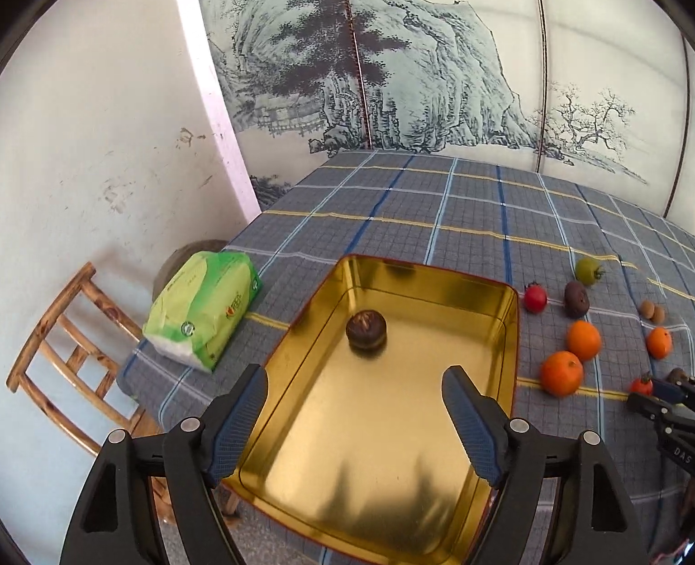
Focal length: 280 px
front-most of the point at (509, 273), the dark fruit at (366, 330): the dark fruit at (366, 330)
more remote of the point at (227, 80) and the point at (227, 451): the point at (227, 80)
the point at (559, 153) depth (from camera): 21.0 inches
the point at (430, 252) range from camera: 13.5 inches
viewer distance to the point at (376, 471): 6.8 inches
